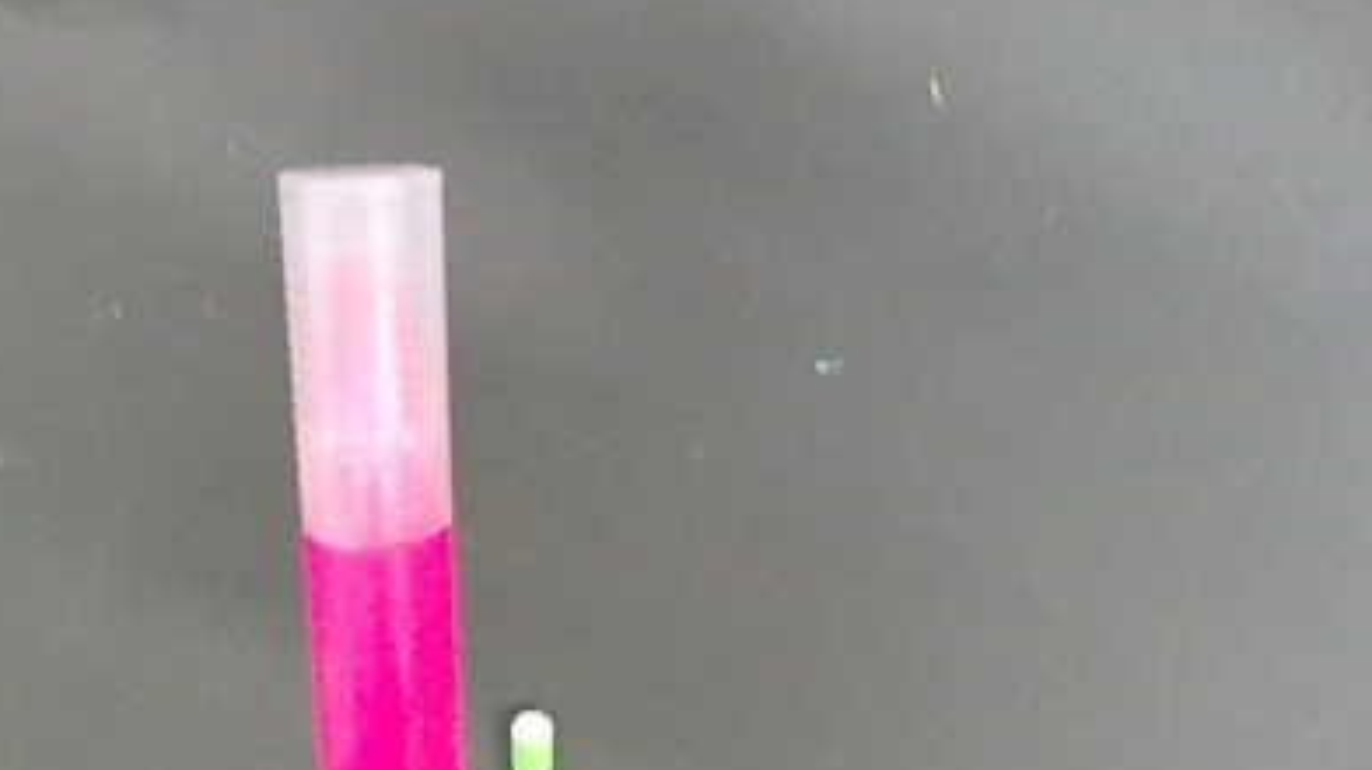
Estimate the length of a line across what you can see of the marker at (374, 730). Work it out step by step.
Real span ≈ 1.5 cm
Opposite edges: (317, 734), (463, 726)
Apparent span = √((463 − 317)² + (734 − 726)²) = 146 px
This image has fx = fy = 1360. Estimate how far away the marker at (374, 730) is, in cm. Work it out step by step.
Depth = focal length × real span ÷ apparent span = 1360 × 1.5 ÷ 146 = 14.0 cm
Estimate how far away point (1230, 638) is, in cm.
48.6
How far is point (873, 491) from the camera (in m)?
0.45
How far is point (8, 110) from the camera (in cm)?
37.6
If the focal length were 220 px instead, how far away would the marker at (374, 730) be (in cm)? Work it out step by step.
Depth = focal length × real span ÷ apparent span = 220 × 1.5 ÷ 146 = 2.3 cm
